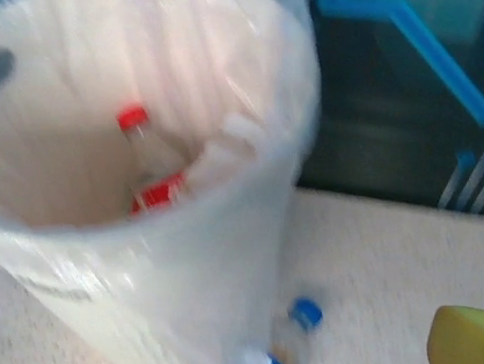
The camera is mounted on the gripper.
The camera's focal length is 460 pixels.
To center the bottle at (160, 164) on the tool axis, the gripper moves 0.043 meters to the left and 0.131 meters down.
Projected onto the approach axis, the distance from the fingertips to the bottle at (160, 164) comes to 0.342 meters.
